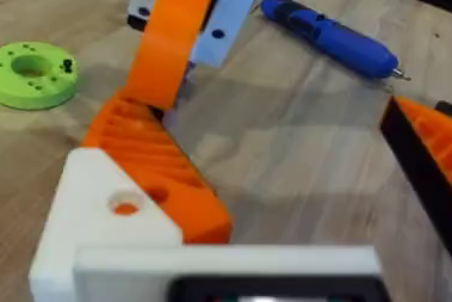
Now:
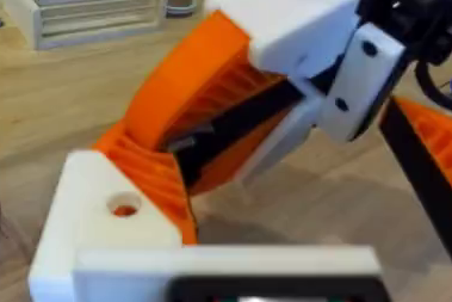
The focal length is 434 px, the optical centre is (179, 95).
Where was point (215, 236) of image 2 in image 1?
hidden
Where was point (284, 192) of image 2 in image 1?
hidden
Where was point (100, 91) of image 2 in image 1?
out of view
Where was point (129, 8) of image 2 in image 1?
out of view
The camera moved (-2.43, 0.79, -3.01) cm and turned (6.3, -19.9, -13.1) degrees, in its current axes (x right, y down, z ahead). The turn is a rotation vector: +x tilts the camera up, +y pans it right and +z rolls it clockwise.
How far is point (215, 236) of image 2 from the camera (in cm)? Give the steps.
In image 1: hidden, so can't triangulate
Estimated depth: about 34.2 cm
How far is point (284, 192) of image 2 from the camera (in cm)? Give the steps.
In image 1: hidden, so can't triangulate
Estimated depth: about 39.5 cm
